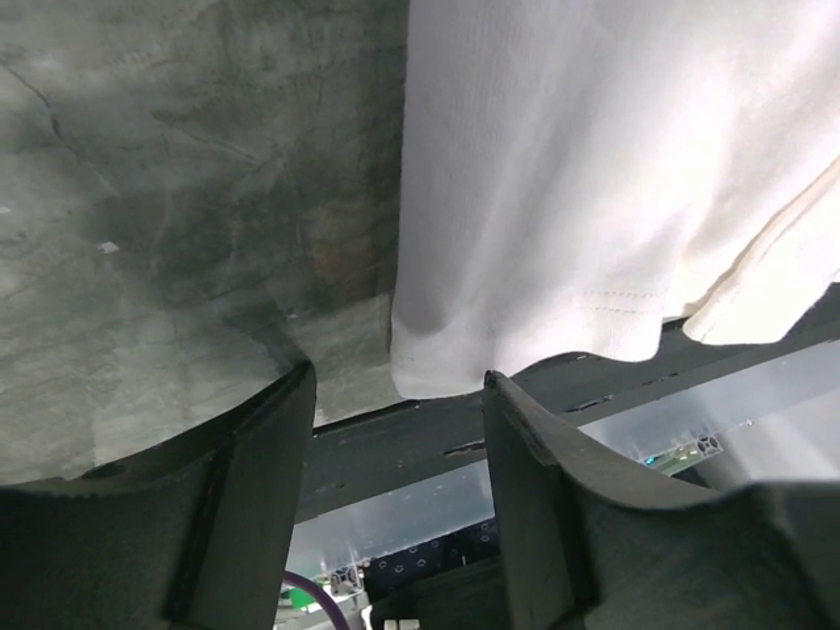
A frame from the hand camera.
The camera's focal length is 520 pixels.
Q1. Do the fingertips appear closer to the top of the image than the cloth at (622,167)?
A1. no

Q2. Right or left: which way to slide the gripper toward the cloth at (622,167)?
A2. right

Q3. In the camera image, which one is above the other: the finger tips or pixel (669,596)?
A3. the finger tips

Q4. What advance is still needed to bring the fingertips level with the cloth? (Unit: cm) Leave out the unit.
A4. 1.1

